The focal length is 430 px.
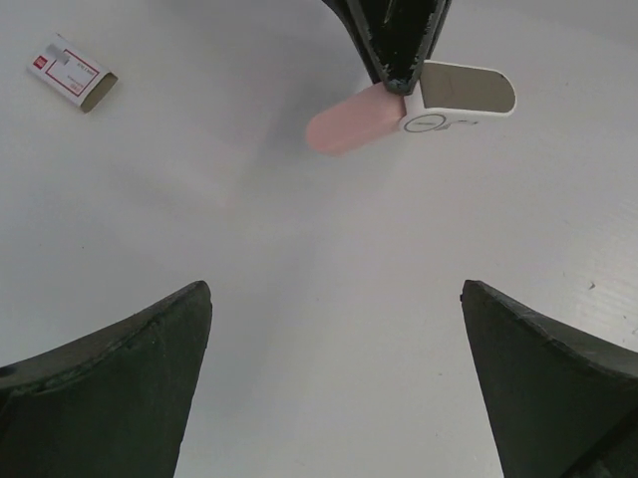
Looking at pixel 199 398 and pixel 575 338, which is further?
pixel 199 398

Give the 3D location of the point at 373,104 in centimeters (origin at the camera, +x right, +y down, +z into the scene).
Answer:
(2.8, -6.8, 21.6)

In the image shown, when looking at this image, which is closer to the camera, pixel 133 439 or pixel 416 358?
pixel 133 439

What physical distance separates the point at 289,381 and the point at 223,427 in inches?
2.06

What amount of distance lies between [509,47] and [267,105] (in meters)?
0.196

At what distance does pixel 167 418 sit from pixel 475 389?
0.709 feet

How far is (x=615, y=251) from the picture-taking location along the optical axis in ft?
0.916

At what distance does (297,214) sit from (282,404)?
13.2cm

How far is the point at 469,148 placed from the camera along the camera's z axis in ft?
1.023

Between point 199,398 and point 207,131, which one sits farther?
point 207,131

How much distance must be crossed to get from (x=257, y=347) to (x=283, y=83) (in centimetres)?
20.6

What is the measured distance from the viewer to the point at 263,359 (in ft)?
0.964

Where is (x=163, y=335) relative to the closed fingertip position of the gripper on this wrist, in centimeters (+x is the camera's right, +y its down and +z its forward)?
(-4.6, 0.6, -3.7)

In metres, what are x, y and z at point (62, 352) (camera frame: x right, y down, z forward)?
(-0.053, 0.023, 0.091)

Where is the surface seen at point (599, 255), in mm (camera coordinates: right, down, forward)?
(191, 11, 280)

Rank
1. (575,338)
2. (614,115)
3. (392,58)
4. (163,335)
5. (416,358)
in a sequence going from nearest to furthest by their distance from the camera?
(575,338)
(163,335)
(392,58)
(416,358)
(614,115)

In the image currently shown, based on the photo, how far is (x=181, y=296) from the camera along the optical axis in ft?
0.426

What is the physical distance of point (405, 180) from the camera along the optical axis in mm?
312

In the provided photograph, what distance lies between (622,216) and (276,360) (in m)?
0.258

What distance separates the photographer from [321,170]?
12.72 inches

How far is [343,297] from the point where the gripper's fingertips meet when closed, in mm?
150

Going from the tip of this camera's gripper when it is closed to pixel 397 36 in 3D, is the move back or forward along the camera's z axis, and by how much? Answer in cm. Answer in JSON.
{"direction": "forward", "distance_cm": 4.9}

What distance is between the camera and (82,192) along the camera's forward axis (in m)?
0.346

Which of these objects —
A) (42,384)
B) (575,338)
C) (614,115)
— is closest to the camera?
(42,384)

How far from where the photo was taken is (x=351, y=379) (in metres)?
0.283

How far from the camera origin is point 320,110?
1.103 feet

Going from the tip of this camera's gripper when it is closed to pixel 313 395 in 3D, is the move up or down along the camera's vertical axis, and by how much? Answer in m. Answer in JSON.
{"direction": "down", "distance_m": 0.085}
